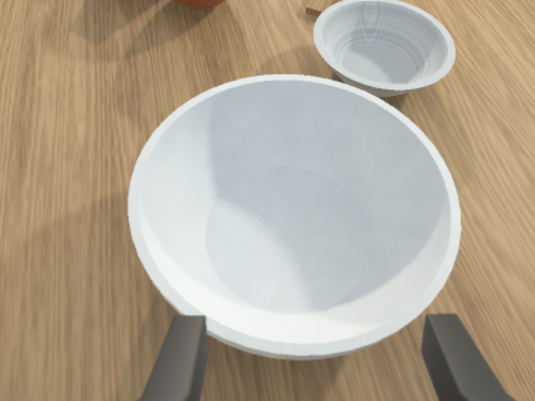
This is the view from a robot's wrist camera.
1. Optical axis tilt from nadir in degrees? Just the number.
33
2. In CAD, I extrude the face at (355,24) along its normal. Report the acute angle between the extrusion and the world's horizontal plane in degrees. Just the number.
38
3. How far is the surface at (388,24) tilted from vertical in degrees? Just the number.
38
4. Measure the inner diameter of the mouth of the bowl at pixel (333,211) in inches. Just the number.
5
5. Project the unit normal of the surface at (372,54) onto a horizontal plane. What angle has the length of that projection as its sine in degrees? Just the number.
0
